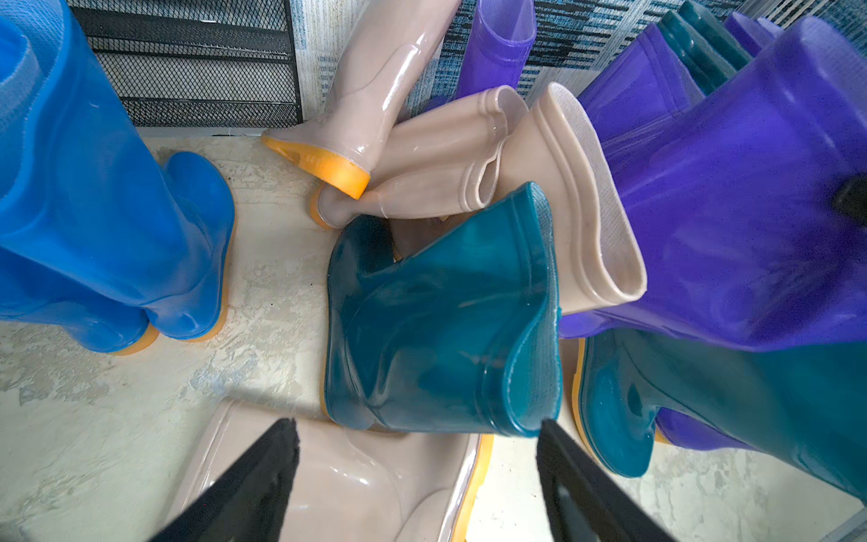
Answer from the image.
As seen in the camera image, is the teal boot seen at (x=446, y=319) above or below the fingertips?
Above.
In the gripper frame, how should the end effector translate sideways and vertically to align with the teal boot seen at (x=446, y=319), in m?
Right: 0.020 m, then down: 0.047 m.
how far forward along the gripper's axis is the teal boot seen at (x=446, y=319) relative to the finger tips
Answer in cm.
11.9 cm.
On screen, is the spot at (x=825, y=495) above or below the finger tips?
Below.
